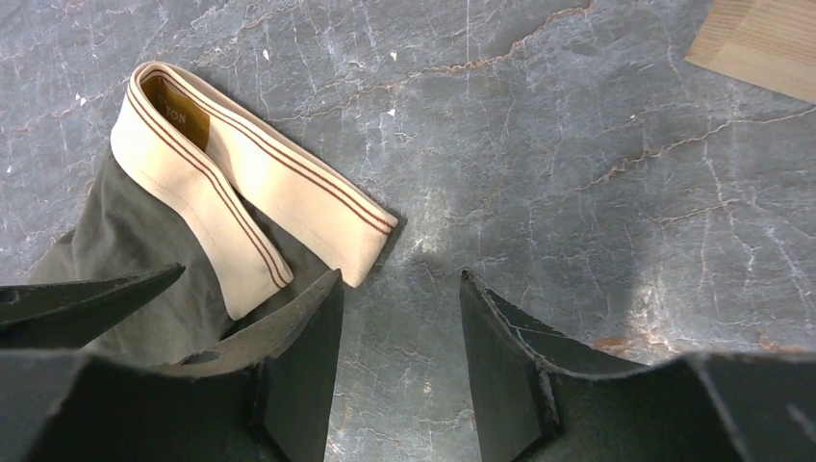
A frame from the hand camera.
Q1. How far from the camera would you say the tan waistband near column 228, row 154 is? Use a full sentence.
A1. The distance between the lens and the tan waistband near column 228, row 154 is 8.2 in.

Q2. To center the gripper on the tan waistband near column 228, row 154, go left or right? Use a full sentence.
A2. To reach the tan waistband near column 228, row 154, the hand has to go left.

